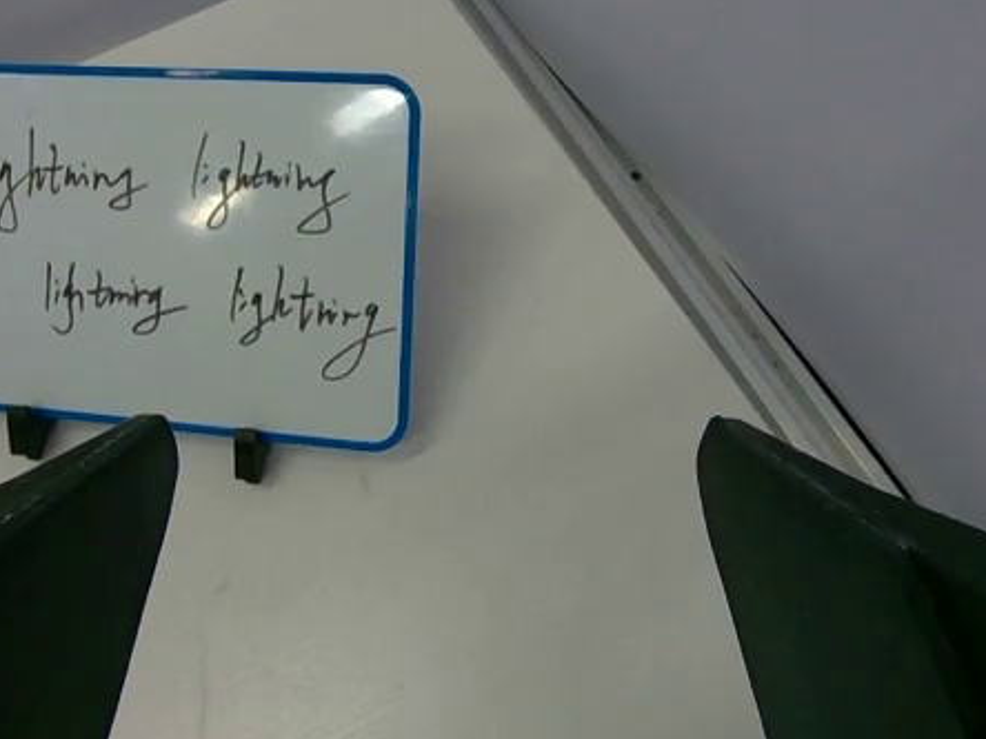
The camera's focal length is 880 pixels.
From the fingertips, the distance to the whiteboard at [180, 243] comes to 38 centimeters.
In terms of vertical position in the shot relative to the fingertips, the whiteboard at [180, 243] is further up.
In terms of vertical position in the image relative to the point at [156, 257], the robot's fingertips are further down.
